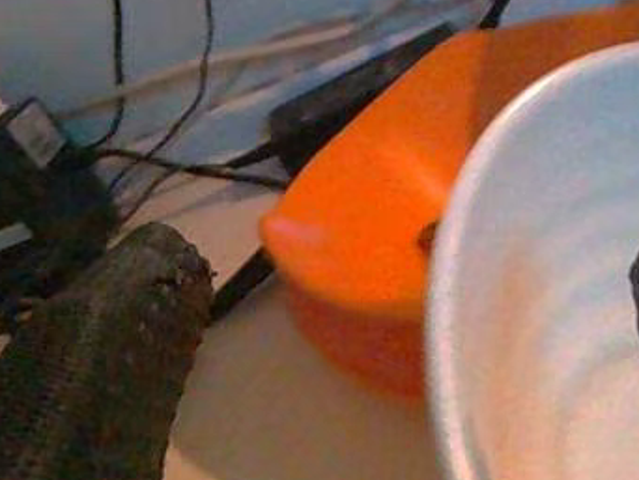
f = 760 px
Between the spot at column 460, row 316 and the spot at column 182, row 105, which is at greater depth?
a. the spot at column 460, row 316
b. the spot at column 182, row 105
b
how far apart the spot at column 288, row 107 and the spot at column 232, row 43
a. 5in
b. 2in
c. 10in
b
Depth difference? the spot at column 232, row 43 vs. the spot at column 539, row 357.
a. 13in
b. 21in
a
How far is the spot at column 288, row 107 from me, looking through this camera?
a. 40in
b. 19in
b
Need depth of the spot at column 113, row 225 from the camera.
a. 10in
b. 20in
b
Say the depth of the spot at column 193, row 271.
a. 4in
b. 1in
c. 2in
a
